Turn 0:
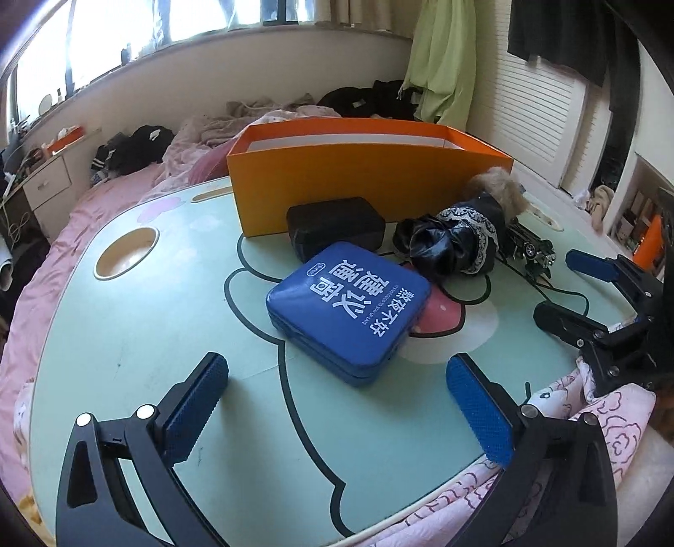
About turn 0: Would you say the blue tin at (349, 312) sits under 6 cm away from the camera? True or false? false
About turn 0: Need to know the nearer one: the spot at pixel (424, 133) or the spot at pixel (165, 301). the spot at pixel (165, 301)
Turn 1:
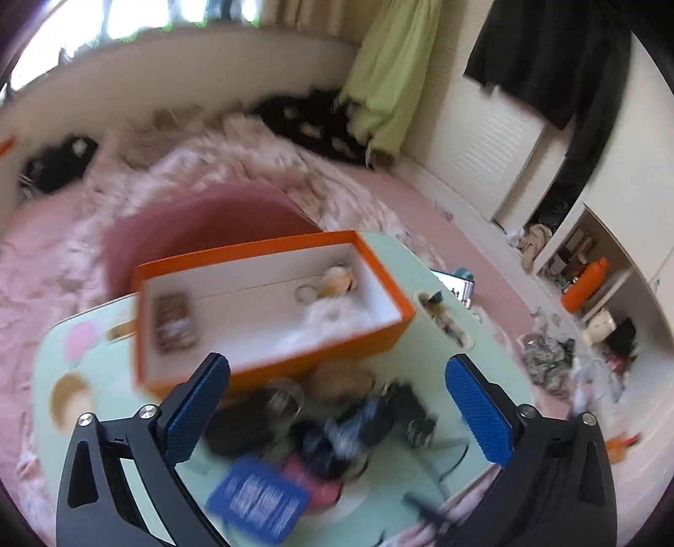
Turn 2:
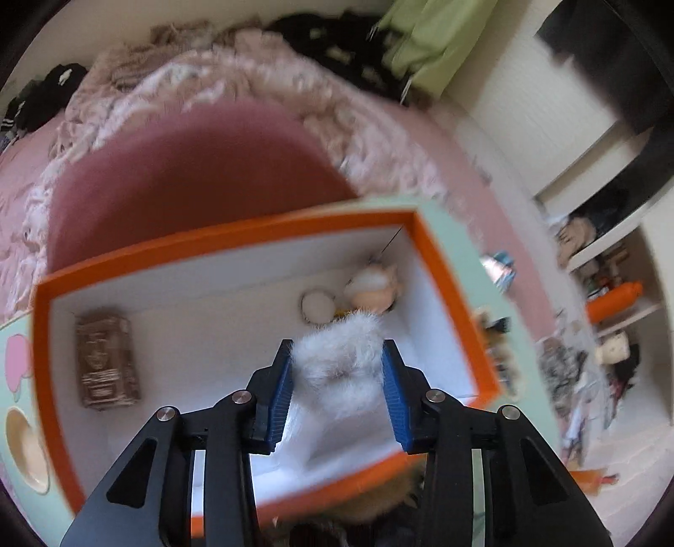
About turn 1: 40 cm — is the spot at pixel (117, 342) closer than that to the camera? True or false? true
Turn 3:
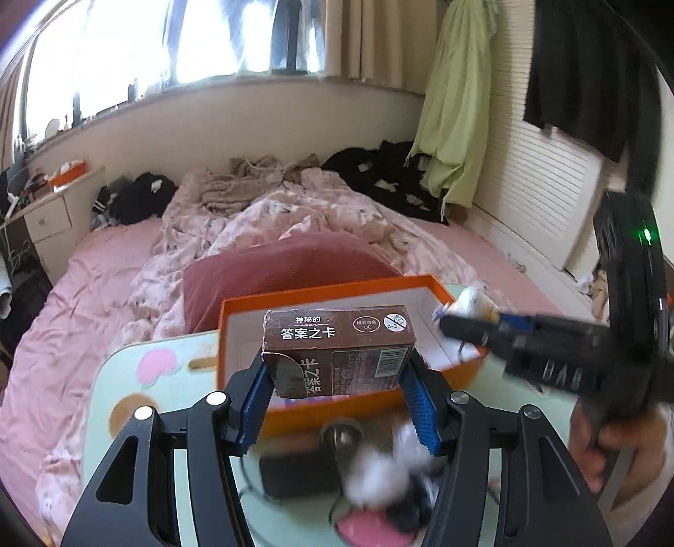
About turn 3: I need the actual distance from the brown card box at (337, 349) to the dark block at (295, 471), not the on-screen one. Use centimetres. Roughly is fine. 14 cm
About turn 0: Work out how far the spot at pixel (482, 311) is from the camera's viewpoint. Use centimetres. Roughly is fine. 14 cm
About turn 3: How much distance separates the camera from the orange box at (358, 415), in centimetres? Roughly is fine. 19 cm
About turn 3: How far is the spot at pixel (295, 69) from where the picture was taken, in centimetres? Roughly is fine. 86 cm
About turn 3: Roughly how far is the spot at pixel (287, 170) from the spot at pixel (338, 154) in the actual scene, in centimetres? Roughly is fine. 27 cm
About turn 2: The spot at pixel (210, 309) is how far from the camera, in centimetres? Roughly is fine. 15 cm
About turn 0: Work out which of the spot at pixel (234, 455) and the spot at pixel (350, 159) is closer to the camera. the spot at pixel (234, 455)
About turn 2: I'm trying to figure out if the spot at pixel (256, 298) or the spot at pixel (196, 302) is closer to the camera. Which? the spot at pixel (196, 302)
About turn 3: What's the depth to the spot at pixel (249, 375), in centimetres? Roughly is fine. 9 cm
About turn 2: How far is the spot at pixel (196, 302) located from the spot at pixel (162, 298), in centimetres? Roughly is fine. 2 cm
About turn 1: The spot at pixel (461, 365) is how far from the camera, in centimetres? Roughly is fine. 9 cm
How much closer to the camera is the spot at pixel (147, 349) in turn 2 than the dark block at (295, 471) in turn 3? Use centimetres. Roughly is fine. 3 cm
